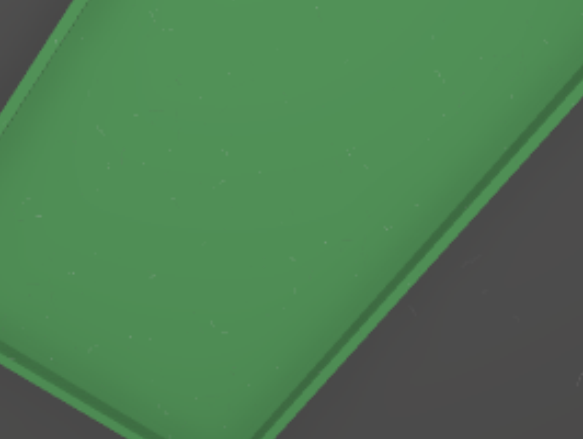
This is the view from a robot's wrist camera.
> Under 6 inches from the camera, the spot at pixel (40, 137)? (yes/no)
No
> Any idea how far the tray seen at (283, 97) is from the spot at pixel (40, 137)? No need to be exact. Tell me briefly.
Best guess: 4 inches.
> For this image, determine the depth of the tray seen at (283, 97). No need to be exact. Answer in a sentence.
The camera is 14 inches from the tray seen at (283, 97).
> Estimate the real-world distance between the spot at pixel (570, 71) and the spot at pixel (334, 233). No need to be exact. Tell me briefly.
Approximately 5 inches.
> Looking at this photo, what's the depth of the spot at pixel (237, 214)? No need to be exact. Tell me briefly.
Depth: 14 inches.
> i need the depth for the spot at pixel (570, 71)
No need to be exact. Answer in a sentence.
I'd estimate 14 inches.
> Can you tell how far the spot at pixel (222, 415) is from the camera? No need to be exact. Tell me briefly.
Somewhere near 16 inches.
> Tell me how far into the scene the spot at pixel (334, 233) sits, measured from the camera. No need to be exact. Answer in a sentence.
I'd say 15 inches.
